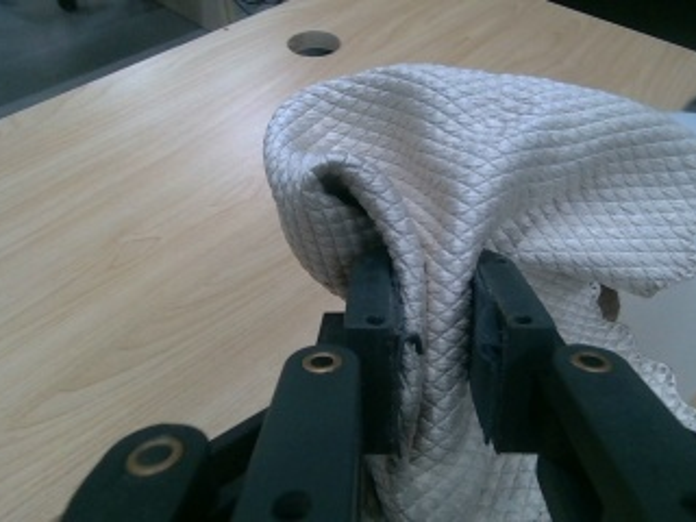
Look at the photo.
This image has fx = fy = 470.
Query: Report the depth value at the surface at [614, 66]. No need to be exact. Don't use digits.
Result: Forty-two centimetres
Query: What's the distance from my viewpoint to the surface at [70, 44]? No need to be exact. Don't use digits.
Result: One hundred sixty-nine centimetres
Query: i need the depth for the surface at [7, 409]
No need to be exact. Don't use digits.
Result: Twenty-three centimetres
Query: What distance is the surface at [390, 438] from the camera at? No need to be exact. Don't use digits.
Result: Eight centimetres
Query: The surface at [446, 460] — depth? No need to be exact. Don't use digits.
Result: Nine centimetres
